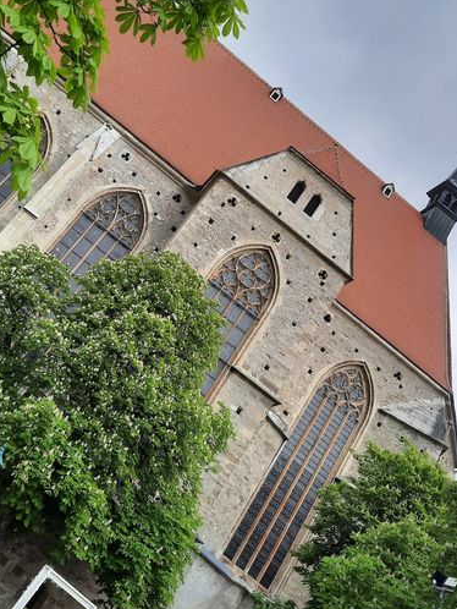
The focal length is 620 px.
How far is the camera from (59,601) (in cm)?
1352

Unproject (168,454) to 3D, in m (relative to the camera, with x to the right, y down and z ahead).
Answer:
(-1.21, 2.98, 12.57)

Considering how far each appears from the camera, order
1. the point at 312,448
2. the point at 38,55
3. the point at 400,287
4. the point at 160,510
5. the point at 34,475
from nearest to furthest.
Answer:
the point at 38,55, the point at 34,475, the point at 160,510, the point at 312,448, the point at 400,287

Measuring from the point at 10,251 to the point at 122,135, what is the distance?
19.4 feet

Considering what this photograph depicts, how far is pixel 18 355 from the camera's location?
1275 centimetres

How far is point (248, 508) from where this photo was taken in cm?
1737

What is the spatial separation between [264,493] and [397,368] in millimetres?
6587

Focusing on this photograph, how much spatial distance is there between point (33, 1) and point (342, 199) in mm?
17056

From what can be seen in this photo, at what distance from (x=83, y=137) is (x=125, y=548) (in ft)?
37.5

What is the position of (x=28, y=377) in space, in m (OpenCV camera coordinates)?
(-3.94, 1.42, 12.30)

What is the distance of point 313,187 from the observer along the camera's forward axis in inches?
777

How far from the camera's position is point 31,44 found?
3.54 m

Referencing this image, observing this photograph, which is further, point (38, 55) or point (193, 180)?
point (193, 180)

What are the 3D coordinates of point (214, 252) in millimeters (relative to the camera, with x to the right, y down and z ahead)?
(-402, -1501, 17676)

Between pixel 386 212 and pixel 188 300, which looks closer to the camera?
pixel 188 300

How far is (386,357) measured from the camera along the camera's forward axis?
21.2 meters

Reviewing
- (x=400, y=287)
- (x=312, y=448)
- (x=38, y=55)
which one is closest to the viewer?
(x=38, y=55)

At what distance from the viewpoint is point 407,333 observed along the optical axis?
74.0 ft

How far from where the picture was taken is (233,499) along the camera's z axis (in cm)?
1589

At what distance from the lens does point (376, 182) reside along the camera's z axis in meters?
27.1

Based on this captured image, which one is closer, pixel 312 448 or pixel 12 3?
pixel 12 3

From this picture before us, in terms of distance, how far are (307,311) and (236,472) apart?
524 cm

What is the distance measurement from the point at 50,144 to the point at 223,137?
21.0 ft
